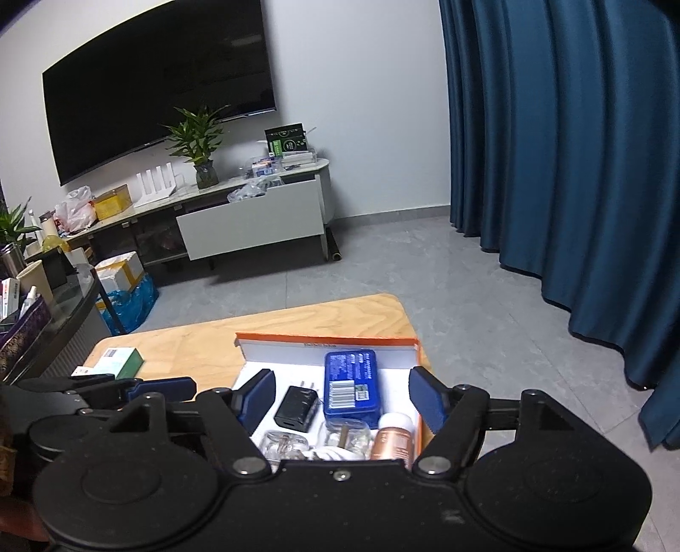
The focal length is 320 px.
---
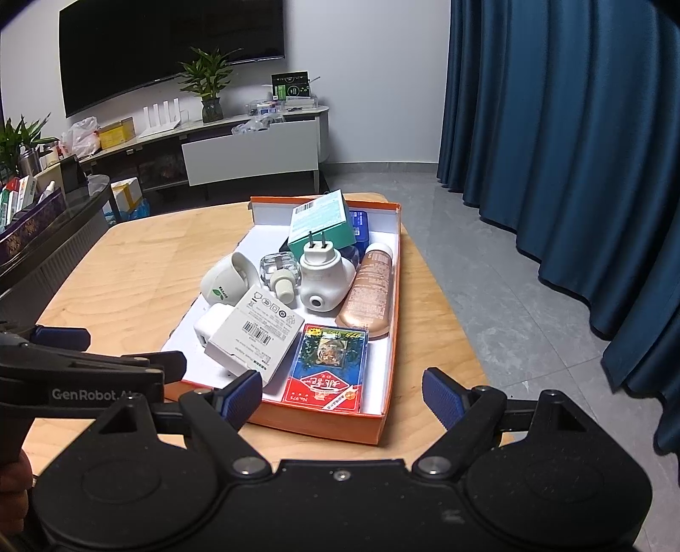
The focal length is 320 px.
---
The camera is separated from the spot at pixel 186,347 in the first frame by 45.6 centimeters.
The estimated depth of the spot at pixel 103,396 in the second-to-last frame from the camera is 15.6 centimeters.
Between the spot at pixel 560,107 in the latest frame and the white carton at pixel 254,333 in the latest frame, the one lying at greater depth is the spot at pixel 560,107 in the latest frame.
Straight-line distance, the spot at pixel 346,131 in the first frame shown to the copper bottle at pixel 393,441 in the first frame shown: 156.3 centimeters.
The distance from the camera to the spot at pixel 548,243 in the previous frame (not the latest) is 101.1 centimeters.
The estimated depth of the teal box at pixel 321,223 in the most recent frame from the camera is 36.4 centimeters.
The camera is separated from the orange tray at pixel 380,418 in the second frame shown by 20.5 centimeters.
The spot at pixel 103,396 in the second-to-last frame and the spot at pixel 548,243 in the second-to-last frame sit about 129.9 centimeters from each other.
